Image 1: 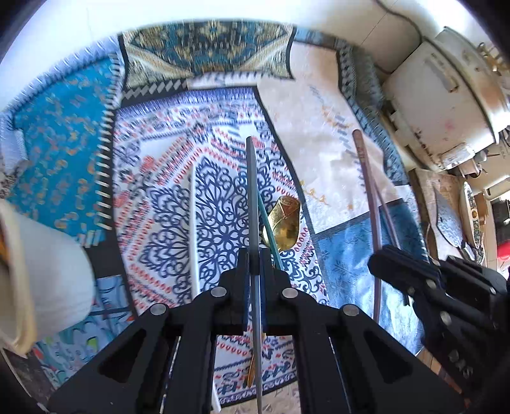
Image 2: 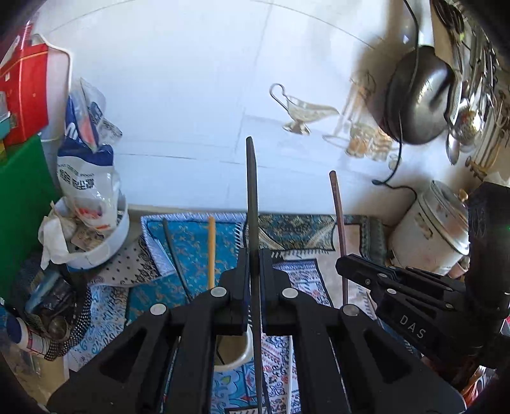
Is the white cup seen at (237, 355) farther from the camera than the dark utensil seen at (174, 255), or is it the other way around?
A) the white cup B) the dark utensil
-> B) the dark utensil
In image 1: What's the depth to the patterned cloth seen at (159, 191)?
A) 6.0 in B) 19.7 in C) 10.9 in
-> A) 6.0 in
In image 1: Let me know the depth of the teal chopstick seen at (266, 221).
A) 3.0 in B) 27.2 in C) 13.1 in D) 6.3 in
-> D) 6.3 in
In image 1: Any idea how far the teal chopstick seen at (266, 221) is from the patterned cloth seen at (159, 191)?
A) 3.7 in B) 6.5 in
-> A) 3.7 in
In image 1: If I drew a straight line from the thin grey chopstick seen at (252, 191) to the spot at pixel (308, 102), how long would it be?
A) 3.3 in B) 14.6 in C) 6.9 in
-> C) 6.9 in
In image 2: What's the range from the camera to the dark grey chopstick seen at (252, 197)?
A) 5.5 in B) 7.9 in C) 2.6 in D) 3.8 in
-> A) 5.5 in
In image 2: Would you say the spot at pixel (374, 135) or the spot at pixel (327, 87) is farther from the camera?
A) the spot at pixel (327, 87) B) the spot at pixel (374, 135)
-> B) the spot at pixel (374, 135)
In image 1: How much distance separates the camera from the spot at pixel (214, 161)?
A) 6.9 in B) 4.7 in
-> A) 6.9 in
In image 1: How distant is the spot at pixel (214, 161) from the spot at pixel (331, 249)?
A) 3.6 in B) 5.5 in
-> B) 5.5 in
